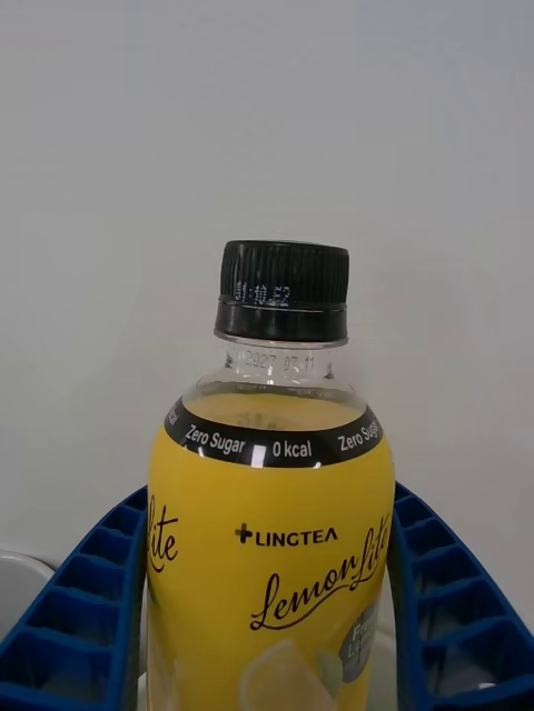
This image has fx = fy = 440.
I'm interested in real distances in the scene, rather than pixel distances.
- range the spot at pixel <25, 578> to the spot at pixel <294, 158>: 293 millimetres
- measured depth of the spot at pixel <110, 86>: 214 millimetres
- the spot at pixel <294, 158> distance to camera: 197 millimetres
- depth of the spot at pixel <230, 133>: 203 millimetres
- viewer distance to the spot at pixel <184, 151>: 210 millimetres
